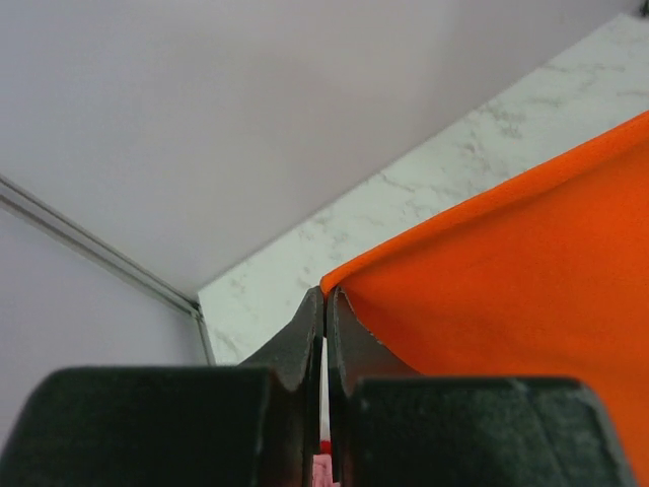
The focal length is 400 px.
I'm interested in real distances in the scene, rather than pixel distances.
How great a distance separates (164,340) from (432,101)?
27.65 inches

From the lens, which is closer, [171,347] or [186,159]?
[186,159]

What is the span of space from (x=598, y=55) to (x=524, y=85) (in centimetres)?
14.9

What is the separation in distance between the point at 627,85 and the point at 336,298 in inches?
34.88

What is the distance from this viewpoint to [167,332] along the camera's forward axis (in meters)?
0.777

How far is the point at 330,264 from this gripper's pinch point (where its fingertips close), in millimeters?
636

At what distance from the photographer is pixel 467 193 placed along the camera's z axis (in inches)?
29.52

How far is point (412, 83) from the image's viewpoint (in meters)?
0.753

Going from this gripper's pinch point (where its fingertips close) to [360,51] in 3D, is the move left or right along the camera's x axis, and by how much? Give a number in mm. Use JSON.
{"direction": "right", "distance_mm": 53}

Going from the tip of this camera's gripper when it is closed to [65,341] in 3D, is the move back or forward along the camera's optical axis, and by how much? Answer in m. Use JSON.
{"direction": "forward", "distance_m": 0.384}

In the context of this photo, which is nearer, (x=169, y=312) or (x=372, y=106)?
(x=372, y=106)

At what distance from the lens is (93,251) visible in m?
0.689

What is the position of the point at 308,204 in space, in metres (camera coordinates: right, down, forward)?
(-0.046, -0.086, 0.849)

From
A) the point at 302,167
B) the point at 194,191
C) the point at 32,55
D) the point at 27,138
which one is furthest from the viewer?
the point at 302,167

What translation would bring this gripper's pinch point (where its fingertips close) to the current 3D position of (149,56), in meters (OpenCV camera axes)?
(-0.249, -0.281, 0.398)

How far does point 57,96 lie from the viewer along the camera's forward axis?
534mm

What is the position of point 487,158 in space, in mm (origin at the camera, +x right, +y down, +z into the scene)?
(307, -169, 774)

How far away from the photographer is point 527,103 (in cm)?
80.7

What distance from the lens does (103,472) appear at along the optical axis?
29 mm

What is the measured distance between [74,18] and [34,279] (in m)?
0.346

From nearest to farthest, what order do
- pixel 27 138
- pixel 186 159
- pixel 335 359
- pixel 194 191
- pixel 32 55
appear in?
1. pixel 335 359
2. pixel 32 55
3. pixel 27 138
4. pixel 186 159
5. pixel 194 191

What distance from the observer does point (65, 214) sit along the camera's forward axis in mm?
647

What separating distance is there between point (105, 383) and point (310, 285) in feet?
2.450

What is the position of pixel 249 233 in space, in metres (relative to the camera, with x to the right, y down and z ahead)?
(-0.169, -0.024, 0.837)

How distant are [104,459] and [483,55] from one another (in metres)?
0.897

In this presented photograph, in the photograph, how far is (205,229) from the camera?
785 millimetres

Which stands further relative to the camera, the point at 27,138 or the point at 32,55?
the point at 27,138
